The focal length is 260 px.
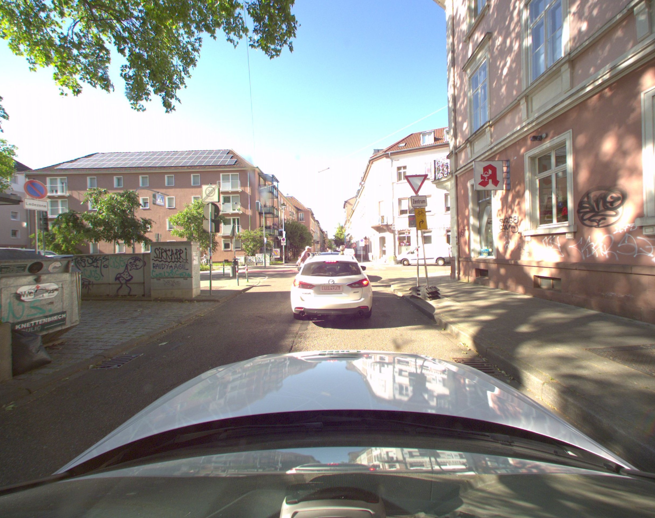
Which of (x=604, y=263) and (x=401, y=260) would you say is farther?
(x=401, y=260)

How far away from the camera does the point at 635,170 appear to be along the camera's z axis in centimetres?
407

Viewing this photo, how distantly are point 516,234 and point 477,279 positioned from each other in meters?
2.33

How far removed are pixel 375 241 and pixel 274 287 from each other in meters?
21.6

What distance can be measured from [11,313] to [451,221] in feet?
39.6

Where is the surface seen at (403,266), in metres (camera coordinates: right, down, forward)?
(6.45, 0.61, 21.73)

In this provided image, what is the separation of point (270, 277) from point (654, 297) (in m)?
14.5

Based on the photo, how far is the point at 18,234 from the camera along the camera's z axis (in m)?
42.8

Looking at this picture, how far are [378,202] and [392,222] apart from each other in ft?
10.5

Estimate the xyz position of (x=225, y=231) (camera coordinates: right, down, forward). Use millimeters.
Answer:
(-13089, -3522, 33942)

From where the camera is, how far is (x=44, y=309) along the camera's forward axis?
4381 mm

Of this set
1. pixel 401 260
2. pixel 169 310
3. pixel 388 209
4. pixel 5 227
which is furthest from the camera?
pixel 5 227

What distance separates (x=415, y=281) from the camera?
1145 cm

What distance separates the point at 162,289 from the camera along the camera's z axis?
8848 millimetres

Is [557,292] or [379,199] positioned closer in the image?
[557,292]

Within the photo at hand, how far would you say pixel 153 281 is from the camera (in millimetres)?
8868

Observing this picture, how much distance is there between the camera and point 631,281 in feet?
13.7

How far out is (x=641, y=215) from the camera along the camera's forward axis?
4.02 metres

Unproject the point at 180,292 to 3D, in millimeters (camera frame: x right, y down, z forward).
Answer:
(-4878, 1097, 8874)

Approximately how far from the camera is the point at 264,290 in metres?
10.8

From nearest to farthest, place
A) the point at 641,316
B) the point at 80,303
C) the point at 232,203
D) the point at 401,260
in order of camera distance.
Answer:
the point at 641,316 → the point at 80,303 → the point at 401,260 → the point at 232,203

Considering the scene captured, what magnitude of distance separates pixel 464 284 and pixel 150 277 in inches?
421

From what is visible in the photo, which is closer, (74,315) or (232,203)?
(74,315)
